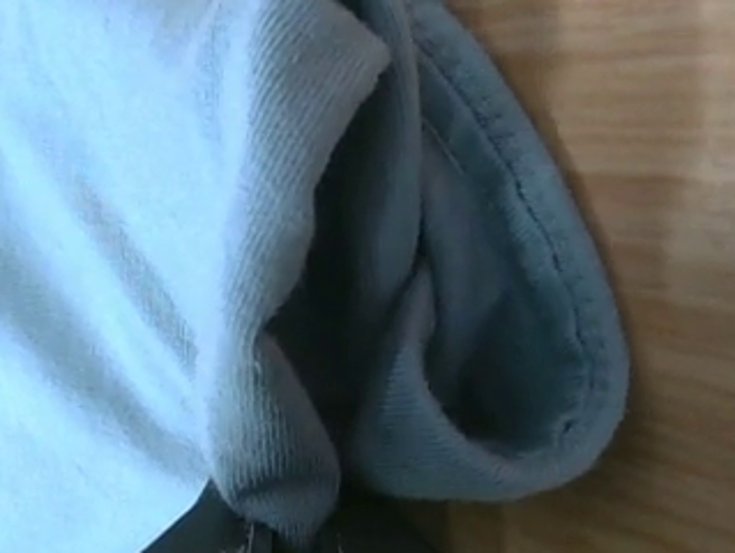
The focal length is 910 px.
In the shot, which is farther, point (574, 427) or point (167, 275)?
point (167, 275)

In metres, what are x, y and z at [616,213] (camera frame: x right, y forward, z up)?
(0.027, 0.101, 0.007)

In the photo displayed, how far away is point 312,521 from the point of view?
0.334 feet

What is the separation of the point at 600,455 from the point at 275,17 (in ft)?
0.213

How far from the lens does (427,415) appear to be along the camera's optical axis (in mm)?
103

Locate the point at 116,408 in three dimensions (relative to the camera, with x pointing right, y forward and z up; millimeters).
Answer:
(-44, 156, -23)

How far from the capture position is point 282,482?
10.0cm

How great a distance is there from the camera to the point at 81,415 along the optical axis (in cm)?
16.1

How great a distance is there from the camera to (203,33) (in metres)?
0.111

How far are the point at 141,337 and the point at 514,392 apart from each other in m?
0.066

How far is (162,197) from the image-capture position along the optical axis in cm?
13.1

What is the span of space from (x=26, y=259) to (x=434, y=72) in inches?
3.95

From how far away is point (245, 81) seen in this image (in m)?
0.100

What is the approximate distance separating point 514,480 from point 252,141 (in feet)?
0.158

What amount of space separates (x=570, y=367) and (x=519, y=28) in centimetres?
3.9

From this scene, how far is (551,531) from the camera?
4.88 inches

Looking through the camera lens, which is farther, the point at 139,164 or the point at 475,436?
the point at 139,164

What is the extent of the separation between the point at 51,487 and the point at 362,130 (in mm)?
116

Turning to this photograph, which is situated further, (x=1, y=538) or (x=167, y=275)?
(x=1, y=538)

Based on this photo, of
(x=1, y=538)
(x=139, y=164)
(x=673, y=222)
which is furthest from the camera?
(x=1, y=538)

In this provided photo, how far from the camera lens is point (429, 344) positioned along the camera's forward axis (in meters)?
0.111

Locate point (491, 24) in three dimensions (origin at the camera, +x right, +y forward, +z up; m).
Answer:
(0.014, 0.106, 0.029)

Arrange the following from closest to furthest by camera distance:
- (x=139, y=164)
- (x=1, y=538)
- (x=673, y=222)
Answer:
(x=673, y=222) < (x=139, y=164) < (x=1, y=538)
